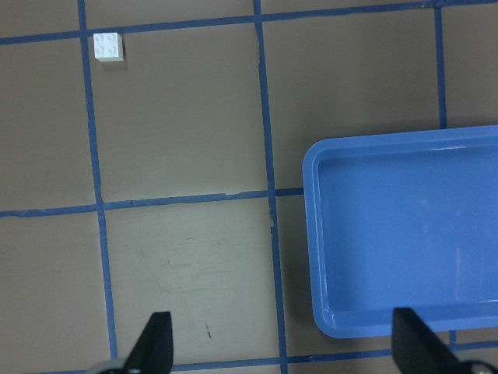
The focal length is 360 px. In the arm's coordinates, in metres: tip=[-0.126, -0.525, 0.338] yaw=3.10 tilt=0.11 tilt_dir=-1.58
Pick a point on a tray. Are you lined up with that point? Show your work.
Tray: pixel (401, 206)
Spot straight below the gripper: (263, 228)
Error right in the image ~ 0.193 m
Error up in the image ~ 0.029 m
Image right, in the arm's axes = (cos(yaw), sin(yaw)) = (cos(3.10), sin(3.10)) = (-0.999, 0.042)
Image up, in the arm's axes = (-sin(yaw), cos(yaw)) = (-0.042, -0.999)
Move = error right * image right + error up * image up = 0.193 * (-0.999, 0.042) + 0.029 * (-0.042, -0.999) = (-0.194, -0.021) m
Target = tip + move = (-0.126, -0.525) + (-0.194, -0.021) = (-0.320, -0.546) m
Length of the move = sqrt((-0.194)**2 + (-0.021)**2) = 0.195 m
Lined up (within 0.02 m)? 0.195 >= 0.02, so no
